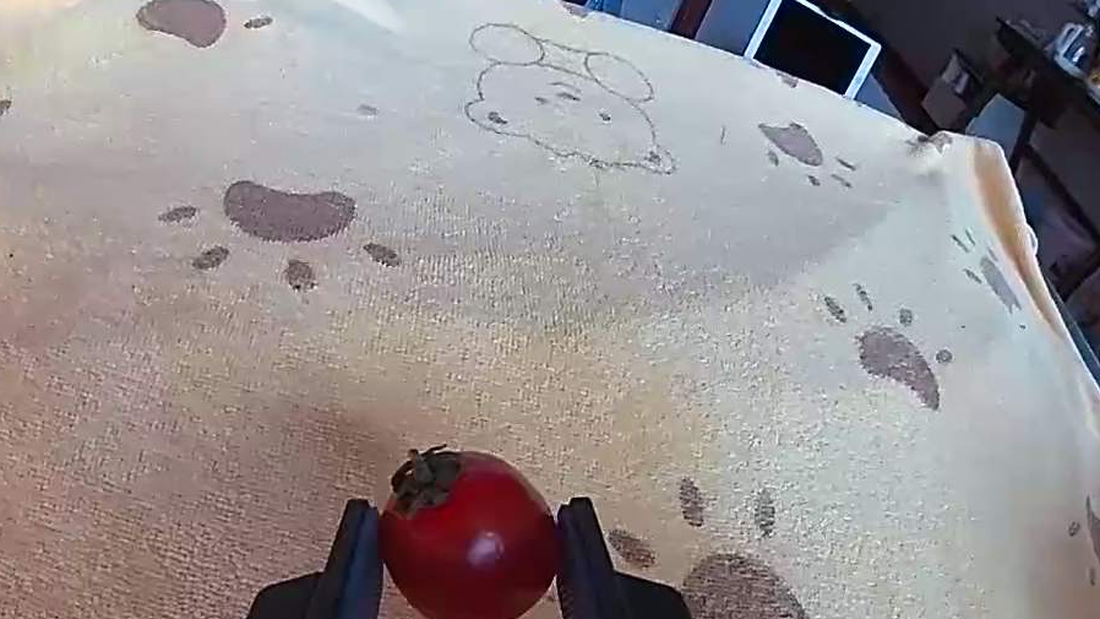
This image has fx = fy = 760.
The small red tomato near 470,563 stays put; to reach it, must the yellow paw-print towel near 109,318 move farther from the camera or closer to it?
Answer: closer
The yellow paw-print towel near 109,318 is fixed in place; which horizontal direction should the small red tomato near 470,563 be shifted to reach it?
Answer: left
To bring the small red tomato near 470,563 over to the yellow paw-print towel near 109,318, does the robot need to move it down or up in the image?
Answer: up
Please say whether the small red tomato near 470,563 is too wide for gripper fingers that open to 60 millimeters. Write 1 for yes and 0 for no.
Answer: 0
